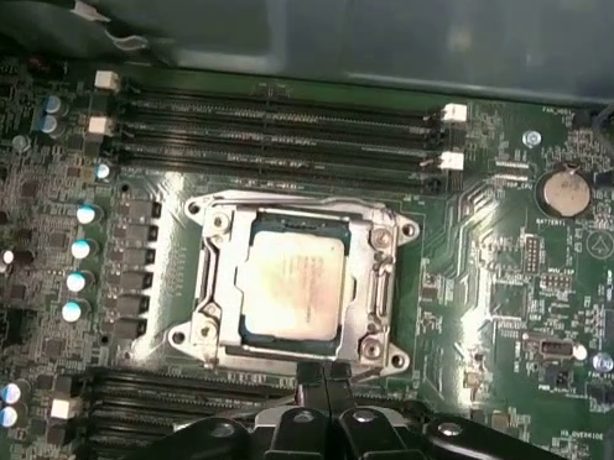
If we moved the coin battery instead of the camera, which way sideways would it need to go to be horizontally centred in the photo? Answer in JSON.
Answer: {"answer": "left"}
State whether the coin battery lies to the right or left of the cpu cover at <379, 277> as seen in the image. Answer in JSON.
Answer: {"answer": "right"}
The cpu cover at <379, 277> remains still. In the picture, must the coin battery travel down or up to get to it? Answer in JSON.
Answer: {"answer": "down"}
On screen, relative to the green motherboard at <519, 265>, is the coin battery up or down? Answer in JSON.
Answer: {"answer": "up"}
